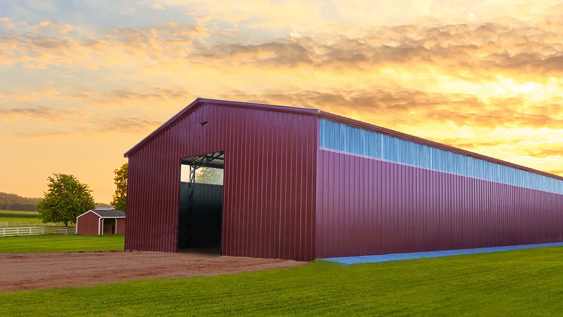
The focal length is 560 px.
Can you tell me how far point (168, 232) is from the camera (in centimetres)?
2988

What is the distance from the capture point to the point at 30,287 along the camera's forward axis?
46.3 feet

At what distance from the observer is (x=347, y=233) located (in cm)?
2314

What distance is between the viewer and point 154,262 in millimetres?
22624

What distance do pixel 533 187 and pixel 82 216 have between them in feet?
156

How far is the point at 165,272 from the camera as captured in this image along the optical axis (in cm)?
1789

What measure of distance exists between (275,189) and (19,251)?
16461 mm

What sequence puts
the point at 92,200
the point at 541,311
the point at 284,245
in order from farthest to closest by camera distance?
the point at 92,200 → the point at 284,245 → the point at 541,311

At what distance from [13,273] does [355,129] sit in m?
13.8

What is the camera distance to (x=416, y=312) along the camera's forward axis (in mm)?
10273

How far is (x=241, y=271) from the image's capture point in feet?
58.5

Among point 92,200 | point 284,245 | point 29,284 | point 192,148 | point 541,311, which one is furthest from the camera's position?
point 92,200

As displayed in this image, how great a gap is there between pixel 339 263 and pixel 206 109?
1115cm

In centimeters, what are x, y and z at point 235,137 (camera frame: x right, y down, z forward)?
(-204, -92, 2570)

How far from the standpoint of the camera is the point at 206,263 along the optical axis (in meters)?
21.8

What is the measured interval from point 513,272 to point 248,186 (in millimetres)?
12045

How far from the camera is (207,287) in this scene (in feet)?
46.0

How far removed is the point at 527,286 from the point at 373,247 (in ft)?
36.6

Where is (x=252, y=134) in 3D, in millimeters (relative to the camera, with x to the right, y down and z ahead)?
(-1216, -1045, 24830)

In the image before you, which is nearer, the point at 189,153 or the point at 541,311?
the point at 541,311

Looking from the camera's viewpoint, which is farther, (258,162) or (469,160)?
(469,160)

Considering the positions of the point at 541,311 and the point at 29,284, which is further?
the point at 29,284

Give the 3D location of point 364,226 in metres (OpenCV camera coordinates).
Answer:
(3.66, 3.00, 24.04)
